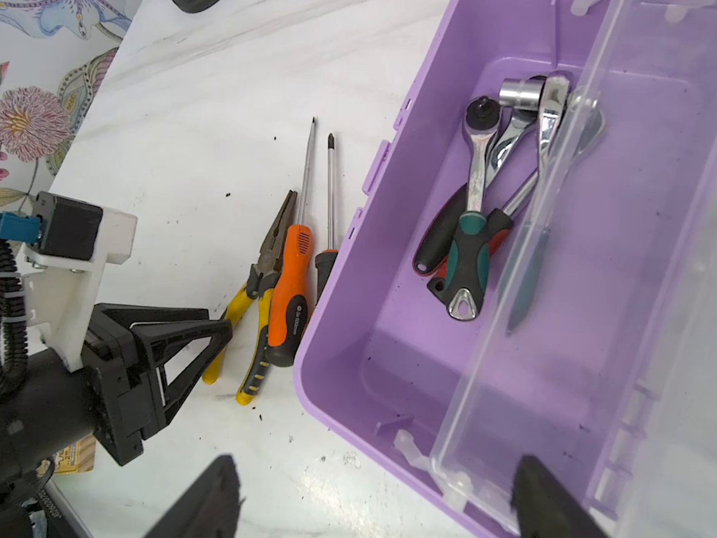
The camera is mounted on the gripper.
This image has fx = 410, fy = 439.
In the camera image, with column numbers increasing leftward, does the yellow-handled pliers located at (282, 221) have a larger or smaller column number than the gripper? larger
Suppose the gripper picks items starting from the bottom of the frame and working up. Which of the yellow-handled pliers located at (282, 221) or the socket located at (519, 94) does it pick second? the socket
Working left-to-right across the frame, which of the socket located at (519, 94) and the yellow-handled pliers located at (282, 221) gets handled last, the yellow-handled pliers located at (282, 221) or the socket located at (519, 94)? the socket
From the camera's view, which way, right or left, would the socket located at (519, 94) need to slide to meet the gripper? left
